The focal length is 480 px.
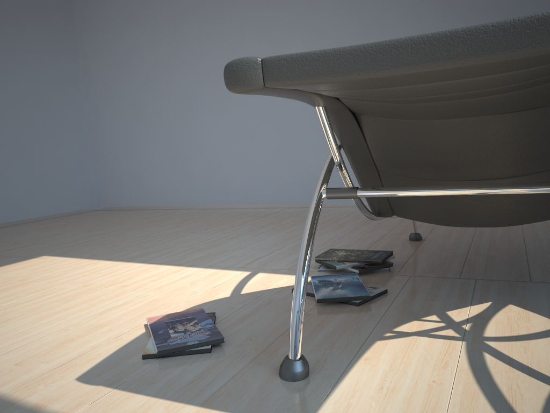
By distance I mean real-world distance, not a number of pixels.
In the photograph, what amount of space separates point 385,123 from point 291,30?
3.52m

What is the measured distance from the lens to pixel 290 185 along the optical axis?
469cm

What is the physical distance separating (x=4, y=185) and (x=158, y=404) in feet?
14.8

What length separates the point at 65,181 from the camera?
546cm

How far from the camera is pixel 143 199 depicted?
5.53 metres

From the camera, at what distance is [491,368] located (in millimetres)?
1131

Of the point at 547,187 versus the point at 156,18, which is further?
the point at 156,18

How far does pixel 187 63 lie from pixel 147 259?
2.97 metres

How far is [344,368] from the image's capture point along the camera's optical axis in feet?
3.88

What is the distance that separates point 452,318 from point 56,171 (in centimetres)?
497

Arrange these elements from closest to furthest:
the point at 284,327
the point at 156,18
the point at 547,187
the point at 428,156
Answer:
the point at 547,187 < the point at 428,156 < the point at 284,327 < the point at 156,18

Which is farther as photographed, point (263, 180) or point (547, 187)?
point (263, 180)

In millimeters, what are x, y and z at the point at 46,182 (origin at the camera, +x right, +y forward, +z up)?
(-2513, 5238, 269)

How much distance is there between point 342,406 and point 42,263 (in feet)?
7.67

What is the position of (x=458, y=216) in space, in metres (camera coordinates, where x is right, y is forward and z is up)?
(0.59, 1.54, -0.03)

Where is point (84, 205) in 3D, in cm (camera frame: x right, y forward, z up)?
(-228, 571, 1)

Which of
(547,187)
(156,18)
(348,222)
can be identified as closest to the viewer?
(547,187)

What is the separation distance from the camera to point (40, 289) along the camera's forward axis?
7.18ft

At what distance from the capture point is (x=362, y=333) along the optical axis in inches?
55.1

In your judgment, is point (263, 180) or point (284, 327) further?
point (263, 180)

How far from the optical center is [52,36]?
533cm

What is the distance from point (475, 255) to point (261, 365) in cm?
142

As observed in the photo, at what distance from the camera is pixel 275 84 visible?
722 millimetres
